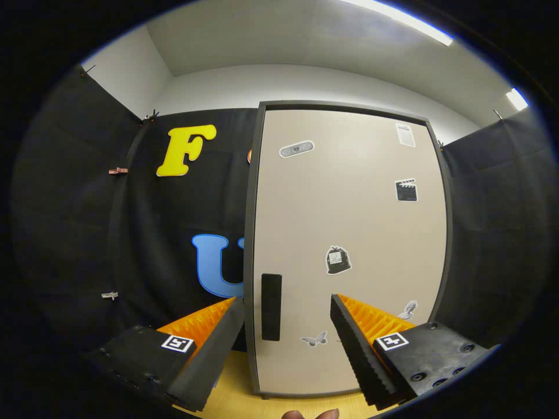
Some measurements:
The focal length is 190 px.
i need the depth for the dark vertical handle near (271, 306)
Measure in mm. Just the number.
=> 288
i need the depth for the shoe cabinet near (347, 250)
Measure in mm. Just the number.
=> 286
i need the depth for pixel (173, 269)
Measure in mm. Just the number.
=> 651
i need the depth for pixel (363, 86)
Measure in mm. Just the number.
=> 939
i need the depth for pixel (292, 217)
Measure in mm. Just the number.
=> 304
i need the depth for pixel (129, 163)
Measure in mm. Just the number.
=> 753
